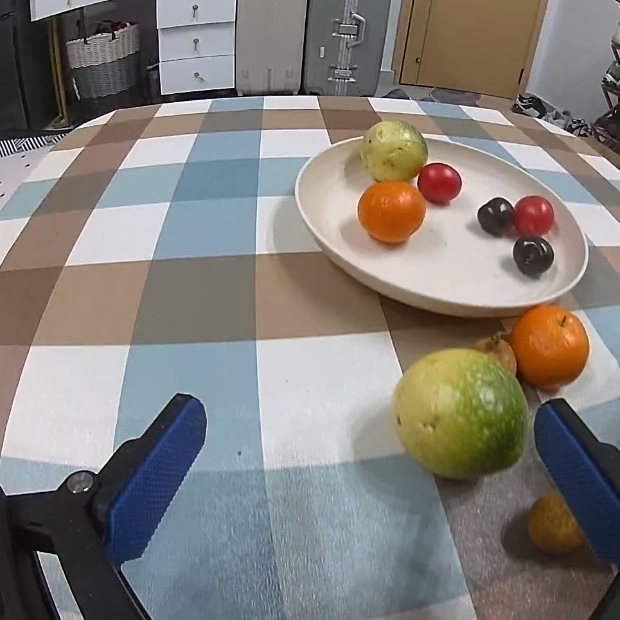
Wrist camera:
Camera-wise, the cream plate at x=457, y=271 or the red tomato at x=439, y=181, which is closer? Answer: The cream plate.
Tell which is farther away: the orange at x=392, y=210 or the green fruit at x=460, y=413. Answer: The orange.
